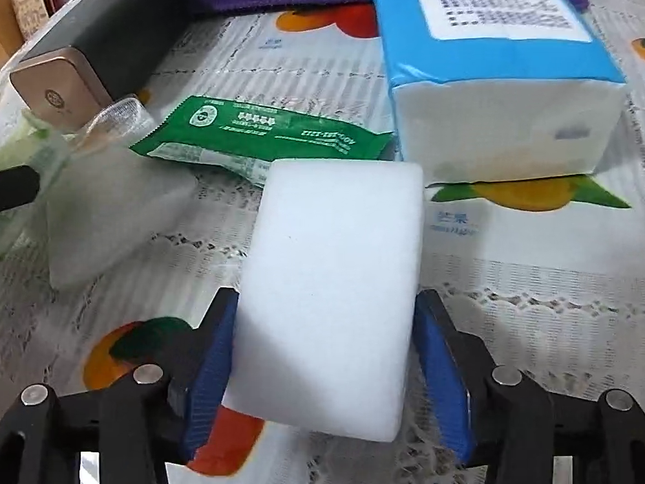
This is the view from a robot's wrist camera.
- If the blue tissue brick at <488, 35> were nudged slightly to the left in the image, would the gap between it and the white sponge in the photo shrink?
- Yes
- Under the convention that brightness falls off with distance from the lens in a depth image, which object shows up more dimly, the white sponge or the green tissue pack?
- The green tissue pack
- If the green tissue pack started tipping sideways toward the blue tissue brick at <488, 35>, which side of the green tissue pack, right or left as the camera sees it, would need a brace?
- Right
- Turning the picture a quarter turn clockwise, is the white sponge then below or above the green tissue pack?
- Below
